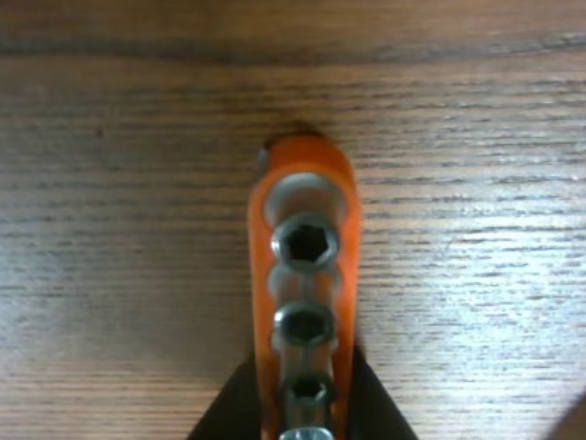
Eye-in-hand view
Question: Say whether the point at (489, 210) is located less than 19 cm from the camera that shot this. Yes or no?
Answer: Yes

Question: How far into the scene is the point at (245, 436), counting from the camera?
Answer: About 6.8 cm

Question: Estimate the real-world distance between the point at (564, 337) and the point at (245, 436).
Answer: About 6.5 cm

Question: depth of the point at (435, 346)
Answer: About 9.1 cm

